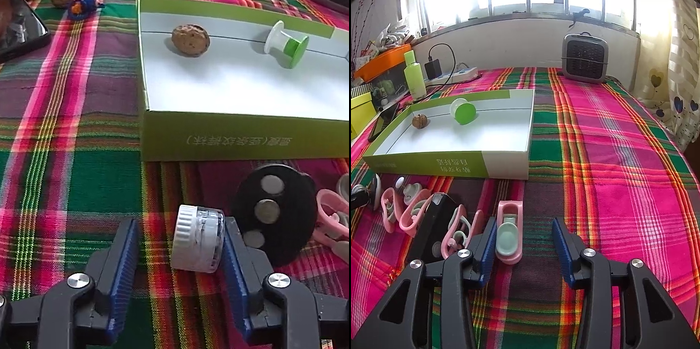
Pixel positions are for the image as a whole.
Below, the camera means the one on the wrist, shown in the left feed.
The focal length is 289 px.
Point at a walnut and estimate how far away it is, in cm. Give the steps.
Location: (190, 41)
Edges: (171, 40), (210, 40)
Size in the image = 210 - 171 = 39 px
Physical size ≈ 3.0 cm
Distance from the camera = focal length × physical size / size in the image = 289 × 3.0 / 39 = 22.2 cm
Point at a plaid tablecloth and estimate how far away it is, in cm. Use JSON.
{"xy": [14, 162], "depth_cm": 14.1}
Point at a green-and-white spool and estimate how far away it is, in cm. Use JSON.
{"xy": [287, 45], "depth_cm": 22.6}
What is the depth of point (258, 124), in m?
0.139
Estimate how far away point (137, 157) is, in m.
0.155
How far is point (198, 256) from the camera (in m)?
0.112
